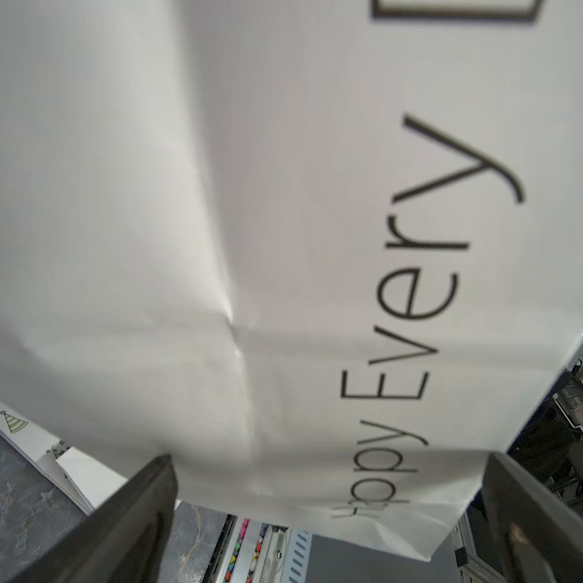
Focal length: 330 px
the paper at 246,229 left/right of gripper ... left
